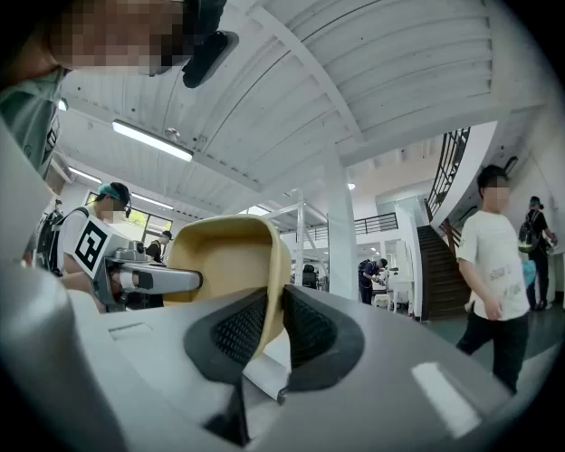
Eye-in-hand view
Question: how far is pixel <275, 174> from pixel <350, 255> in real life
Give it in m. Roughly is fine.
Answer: 1.77 m.

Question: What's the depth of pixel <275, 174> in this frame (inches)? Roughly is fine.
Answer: 89 in.

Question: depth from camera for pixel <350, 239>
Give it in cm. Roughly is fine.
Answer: 121 cm.

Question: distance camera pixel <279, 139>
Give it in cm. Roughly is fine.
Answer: 158 cm.

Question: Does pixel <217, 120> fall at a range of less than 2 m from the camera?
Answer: Yes.

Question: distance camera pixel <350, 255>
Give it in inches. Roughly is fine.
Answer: 45 in.

